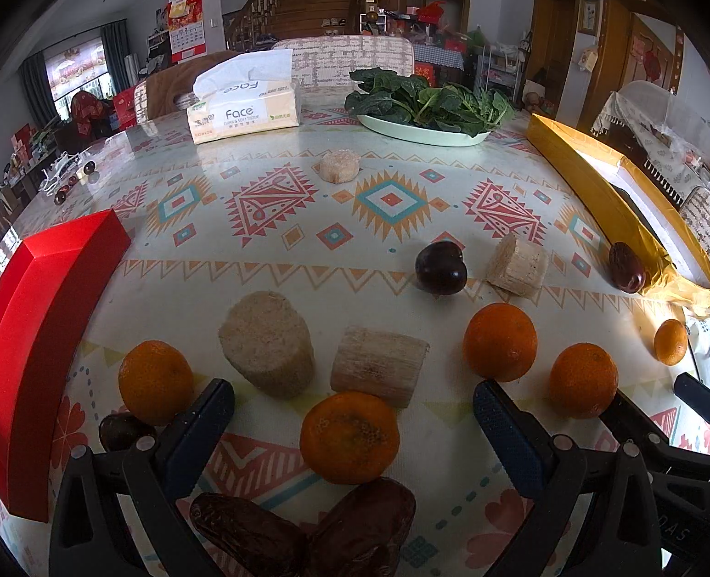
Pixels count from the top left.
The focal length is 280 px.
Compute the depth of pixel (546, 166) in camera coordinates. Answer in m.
0.27 meters.
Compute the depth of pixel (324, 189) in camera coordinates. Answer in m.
0.21 meters.
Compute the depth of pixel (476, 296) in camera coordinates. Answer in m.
0.14 meters.
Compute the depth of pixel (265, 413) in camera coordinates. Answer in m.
0.11 meters.
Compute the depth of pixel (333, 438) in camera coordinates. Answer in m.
0.07 meters.
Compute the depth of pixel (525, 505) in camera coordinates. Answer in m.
0.08 meters.
